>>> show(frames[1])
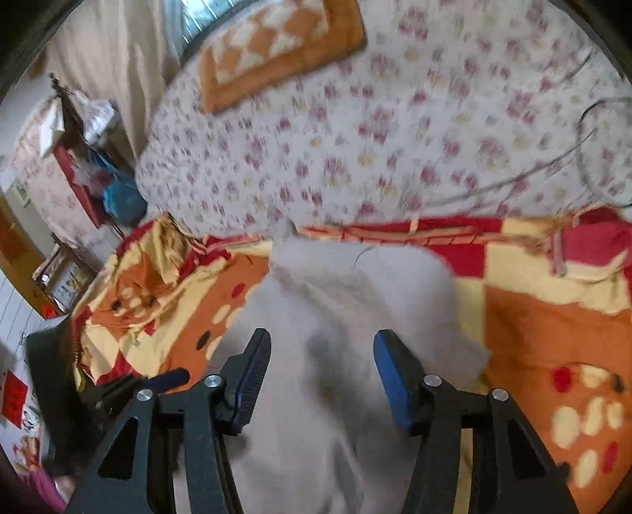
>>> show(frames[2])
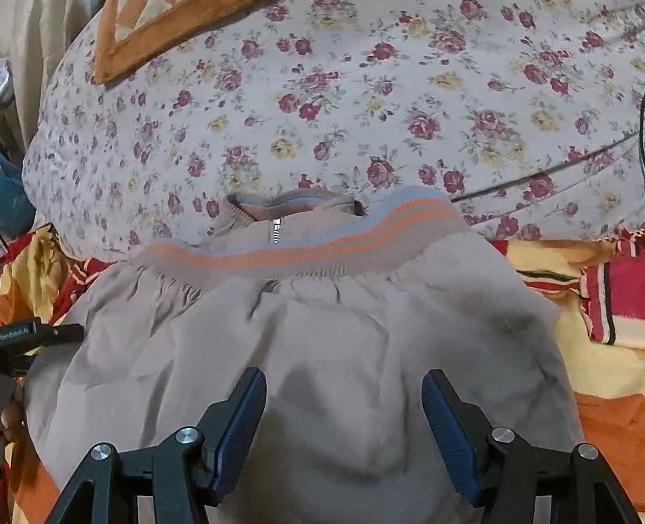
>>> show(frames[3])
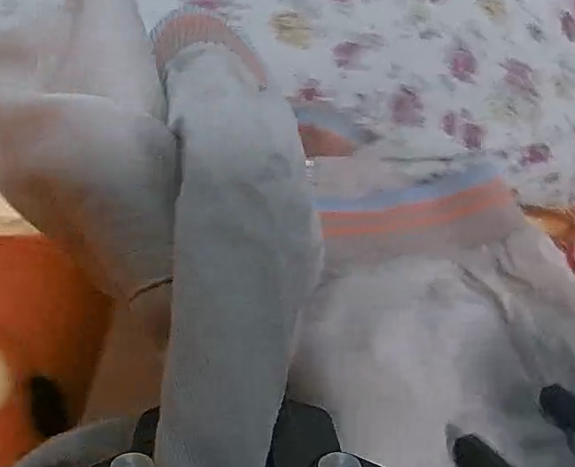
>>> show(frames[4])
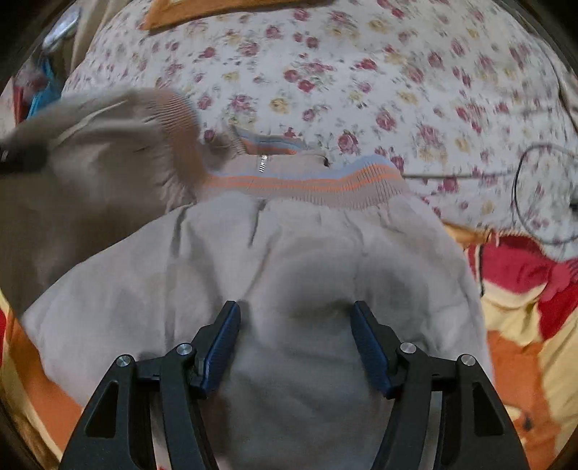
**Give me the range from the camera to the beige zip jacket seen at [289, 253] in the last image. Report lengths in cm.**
13.3

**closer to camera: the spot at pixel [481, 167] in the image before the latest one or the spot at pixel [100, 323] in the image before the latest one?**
spot at pixel [100, 323] in the image before the latest one

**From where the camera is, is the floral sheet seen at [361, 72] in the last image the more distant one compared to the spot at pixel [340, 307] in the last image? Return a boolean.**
True

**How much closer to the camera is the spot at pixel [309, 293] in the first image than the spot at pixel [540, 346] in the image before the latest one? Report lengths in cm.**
7.8

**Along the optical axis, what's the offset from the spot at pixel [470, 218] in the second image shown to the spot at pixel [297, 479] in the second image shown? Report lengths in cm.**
-16.6

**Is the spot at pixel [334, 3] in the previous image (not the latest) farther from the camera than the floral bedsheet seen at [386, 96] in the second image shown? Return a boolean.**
True

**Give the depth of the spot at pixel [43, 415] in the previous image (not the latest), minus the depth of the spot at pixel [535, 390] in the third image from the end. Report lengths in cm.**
12.8

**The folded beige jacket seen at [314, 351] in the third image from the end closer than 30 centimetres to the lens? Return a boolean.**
True

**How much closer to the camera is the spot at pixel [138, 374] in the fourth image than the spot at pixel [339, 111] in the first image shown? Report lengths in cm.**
30.9

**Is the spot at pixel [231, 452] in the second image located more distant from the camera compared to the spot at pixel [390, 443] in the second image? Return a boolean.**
False

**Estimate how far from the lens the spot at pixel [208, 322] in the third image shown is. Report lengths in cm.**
9.4

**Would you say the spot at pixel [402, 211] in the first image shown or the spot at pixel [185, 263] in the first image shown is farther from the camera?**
spot at pixel [185, 263] in the first image shown

